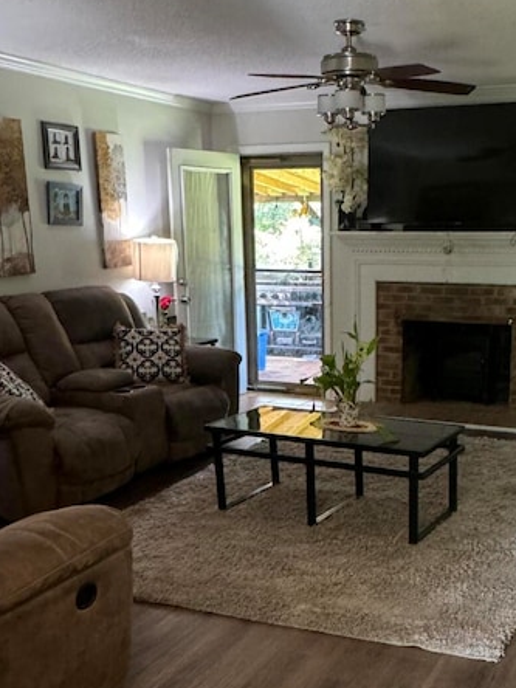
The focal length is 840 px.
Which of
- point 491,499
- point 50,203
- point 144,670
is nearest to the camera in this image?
point 144,670

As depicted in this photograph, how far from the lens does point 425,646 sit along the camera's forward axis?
2768 millimetres

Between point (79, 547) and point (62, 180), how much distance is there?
13.1 feet

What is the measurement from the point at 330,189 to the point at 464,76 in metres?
1.34

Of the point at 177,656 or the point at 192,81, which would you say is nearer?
the point at 177,656

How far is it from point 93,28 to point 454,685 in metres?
3.60

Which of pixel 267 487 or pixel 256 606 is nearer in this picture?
pixel 256 606

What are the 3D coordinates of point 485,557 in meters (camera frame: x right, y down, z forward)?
(0.98, 0.92, 3.48)

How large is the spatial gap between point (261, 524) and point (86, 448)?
3.14 ft

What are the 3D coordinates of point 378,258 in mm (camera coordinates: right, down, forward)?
(947, -659, 6592)

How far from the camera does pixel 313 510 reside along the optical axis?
3928 millimetres

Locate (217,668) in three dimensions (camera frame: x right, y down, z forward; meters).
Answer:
(-0.14, 1.08, 2.72)

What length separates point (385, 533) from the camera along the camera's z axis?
149 inches

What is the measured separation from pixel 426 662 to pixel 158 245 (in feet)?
13.6

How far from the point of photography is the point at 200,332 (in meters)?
6.90

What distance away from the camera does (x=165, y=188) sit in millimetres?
6858

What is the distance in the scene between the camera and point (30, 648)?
84.7 inches

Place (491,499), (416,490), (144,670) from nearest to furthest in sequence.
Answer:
(144,670) → (416,490) → (491,499)

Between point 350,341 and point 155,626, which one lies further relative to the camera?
point 350,341

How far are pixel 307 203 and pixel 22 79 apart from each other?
2509mm

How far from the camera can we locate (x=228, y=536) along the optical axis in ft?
12.6

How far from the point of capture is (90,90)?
6081 mm

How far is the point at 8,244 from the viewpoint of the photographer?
545cm
